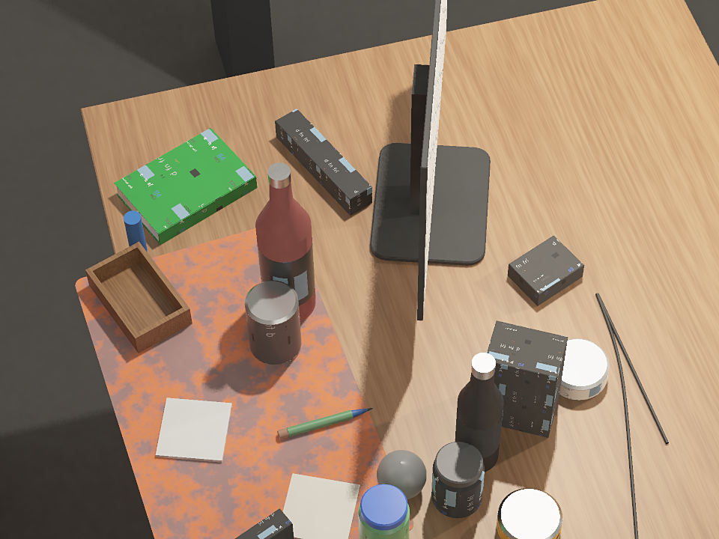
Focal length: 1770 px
Give me the range from the camera to the cylinder at (134, 228). Measure in centimetres. Round it. Spell it out.
two hundred fifty-five centimetres
Which lies at the greater depth: the spot at pixel (425, 6) or the book at (186, 186)?
the spot at pixel (425, 6)
How far is the spot at pixel (469, 236) from where the picture was taken, in centimetres? Round it. Spell it out.
two hundred sixty-one centimetres
If I'm looking through this camera, how far away is the tile at (320, 507), in centimetres? Round it. Spell it out.
two hundred thirty-six centimetres
Please report the distance between the lens and the bottle at (481, 410). Measure in centimetres. Round it. Spell it out.
two hundred twenty-seven centimetres
For this image, determine the depth of the spot at pixel (115, 290). Measure in centimetres. Round it. Spell it out.
two hundred fifty-seven centimetres
Which is closest to the camera between the spot at pixel (522, 500) and the spot at pixel (498, 182)?
the spot at pixel (522, 500)
Please tell me the depth of the spot at pixel (666, 233) as seen from the camera. Measure in centimetres. Round it. Spell it out.
two hundred sixty-two centimetres
